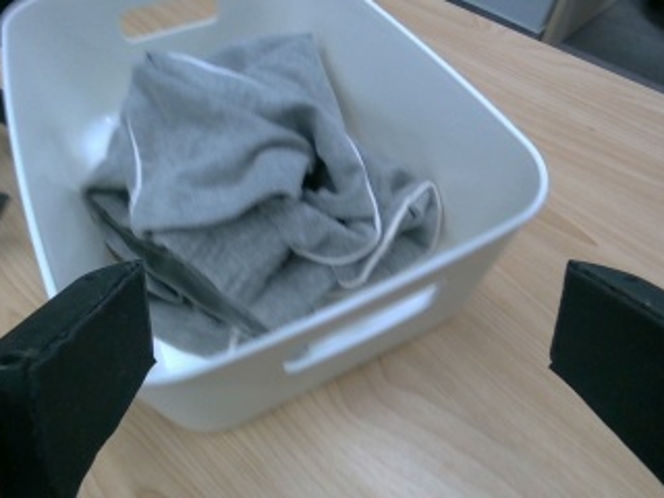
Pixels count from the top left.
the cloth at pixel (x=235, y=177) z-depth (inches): 8.8
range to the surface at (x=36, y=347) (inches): 2.3
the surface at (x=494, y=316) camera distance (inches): 10.1
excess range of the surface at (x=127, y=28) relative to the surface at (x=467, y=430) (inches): 8.0
